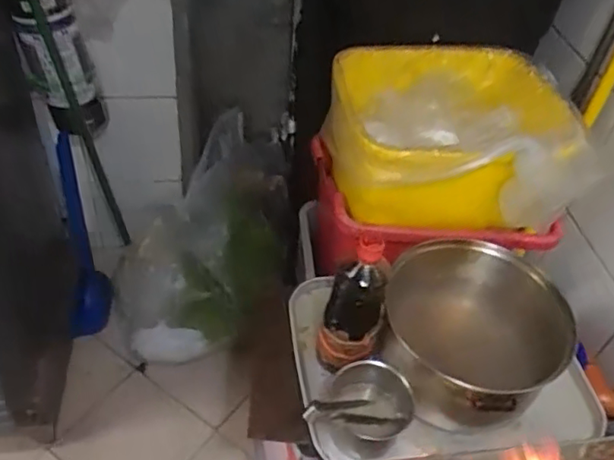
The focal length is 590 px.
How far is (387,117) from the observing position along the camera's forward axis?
121.9 cm

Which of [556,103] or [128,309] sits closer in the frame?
[556,103]

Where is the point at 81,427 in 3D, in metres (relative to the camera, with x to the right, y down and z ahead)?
(-0.611, 0.537, 1.585)

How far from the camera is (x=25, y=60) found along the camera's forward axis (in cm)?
136.8

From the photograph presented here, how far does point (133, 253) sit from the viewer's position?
1.658 meters

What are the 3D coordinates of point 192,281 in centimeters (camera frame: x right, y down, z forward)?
(-30.7, 13.8, 157.6)

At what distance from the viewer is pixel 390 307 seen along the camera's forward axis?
1.006 meters

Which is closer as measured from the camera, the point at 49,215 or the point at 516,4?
the point at 516,4

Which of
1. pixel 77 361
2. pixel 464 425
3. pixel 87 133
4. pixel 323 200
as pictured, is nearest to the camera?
pixel 464 425

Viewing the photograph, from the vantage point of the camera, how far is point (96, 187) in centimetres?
168.1

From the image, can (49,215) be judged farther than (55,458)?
Yes

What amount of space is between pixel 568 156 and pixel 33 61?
45.84 inches

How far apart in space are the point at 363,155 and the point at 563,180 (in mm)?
327

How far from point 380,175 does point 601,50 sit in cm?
65.8

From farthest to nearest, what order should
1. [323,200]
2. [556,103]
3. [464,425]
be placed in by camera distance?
[323,200]
[556,103]
[464,425]

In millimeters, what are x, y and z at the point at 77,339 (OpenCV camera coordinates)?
(-663, 318, 1691)

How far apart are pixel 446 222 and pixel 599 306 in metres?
0.481

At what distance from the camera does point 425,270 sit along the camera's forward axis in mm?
991

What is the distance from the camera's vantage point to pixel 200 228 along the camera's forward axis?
1532 millimetres

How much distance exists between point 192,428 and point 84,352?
38.3 cm

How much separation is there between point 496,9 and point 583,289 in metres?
0.654

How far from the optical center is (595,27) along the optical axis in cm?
128.3

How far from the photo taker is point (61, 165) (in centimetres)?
163.0
